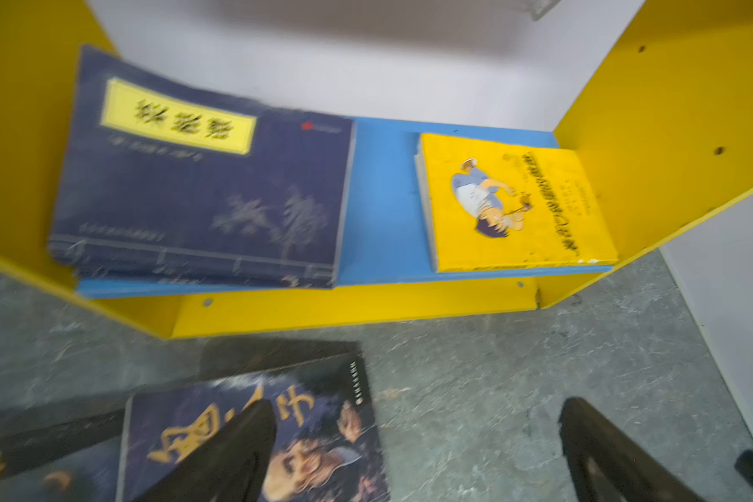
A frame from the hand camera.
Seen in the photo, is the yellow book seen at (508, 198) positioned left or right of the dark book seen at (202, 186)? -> right
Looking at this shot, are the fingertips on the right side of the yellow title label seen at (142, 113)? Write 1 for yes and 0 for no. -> 1
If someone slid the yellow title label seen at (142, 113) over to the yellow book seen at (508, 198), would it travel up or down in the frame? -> down
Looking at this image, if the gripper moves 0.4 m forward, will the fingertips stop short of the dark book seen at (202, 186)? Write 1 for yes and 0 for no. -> 0
